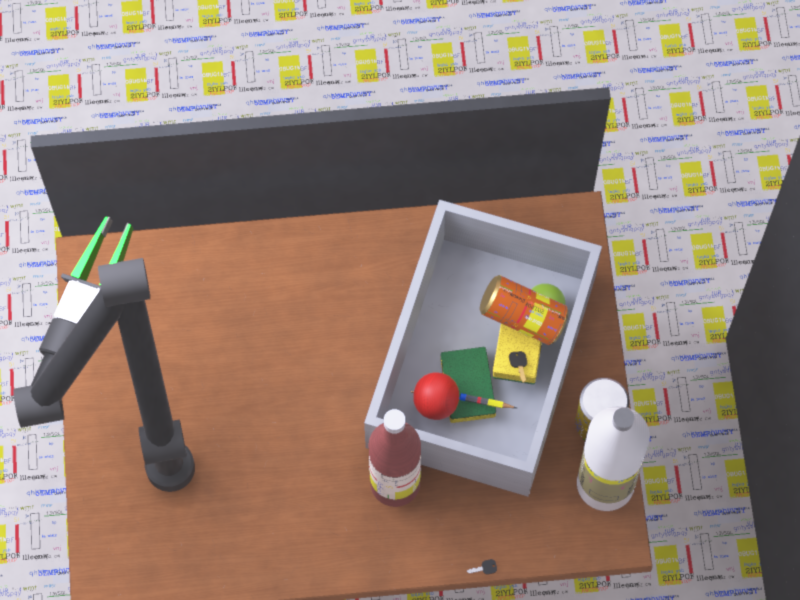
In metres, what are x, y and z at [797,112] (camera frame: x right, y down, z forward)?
(0.793, -0.374, 4.623)

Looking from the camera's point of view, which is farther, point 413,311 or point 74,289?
point 413,311

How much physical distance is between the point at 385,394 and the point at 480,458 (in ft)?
0.584

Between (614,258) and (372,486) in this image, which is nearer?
(372,486)

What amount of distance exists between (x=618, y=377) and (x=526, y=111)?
43.6cm

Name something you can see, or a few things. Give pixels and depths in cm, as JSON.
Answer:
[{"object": "pencil", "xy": [485, 401], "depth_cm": 353.7}, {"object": "bottle", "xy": [395, 460], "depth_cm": 333.3}]

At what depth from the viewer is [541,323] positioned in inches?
137.41

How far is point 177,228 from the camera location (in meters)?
3.691

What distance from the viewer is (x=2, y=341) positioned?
4445 mm

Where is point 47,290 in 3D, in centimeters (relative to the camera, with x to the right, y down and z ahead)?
(-68.2, -1.8, 448.4)

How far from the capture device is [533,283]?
11.981ft

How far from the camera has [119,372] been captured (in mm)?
3601

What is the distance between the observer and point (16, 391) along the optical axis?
3270 millimetres

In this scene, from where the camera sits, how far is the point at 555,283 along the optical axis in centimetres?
365.2

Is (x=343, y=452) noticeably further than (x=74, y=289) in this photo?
Yes

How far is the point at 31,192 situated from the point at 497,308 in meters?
1.406

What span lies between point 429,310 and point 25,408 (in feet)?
2.293

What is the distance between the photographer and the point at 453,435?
3.559m
